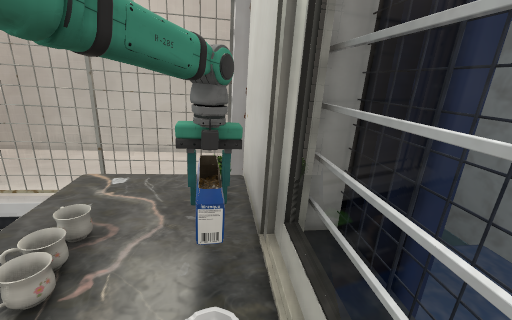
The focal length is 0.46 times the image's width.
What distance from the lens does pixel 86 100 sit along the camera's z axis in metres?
2.852

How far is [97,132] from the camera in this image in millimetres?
1731

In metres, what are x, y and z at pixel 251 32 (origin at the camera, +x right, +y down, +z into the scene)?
(-0.015, -0.437, 0.835)

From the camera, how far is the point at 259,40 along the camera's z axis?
661 mm

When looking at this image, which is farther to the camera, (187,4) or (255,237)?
(187,4)

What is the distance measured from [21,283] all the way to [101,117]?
305.9 centimetres

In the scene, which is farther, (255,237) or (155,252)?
(255,237)

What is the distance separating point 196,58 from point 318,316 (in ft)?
1.327

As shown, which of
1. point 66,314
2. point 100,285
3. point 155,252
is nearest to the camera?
point 66,314

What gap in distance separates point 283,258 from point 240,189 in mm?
406

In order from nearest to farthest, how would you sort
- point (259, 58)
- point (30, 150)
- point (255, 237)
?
point (255, 237), point (259, 58), point (30, 150)

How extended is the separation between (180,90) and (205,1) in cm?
101.5

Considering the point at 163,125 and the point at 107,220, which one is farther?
the point at 163,125

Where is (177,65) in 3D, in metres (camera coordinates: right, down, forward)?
(-0.113, -0.136, 0.352)

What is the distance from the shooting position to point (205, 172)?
2.089ft

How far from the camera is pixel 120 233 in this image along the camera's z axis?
1.920ft

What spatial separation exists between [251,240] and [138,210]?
13.38 inches

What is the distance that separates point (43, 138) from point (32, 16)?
3.598 meters

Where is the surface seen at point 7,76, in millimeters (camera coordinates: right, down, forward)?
(-2720, -914, 2671)

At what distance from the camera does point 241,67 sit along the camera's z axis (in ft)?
5.216

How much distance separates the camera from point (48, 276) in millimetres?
396

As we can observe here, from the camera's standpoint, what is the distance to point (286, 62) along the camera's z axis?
457 mm

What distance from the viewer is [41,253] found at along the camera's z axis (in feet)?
1.364
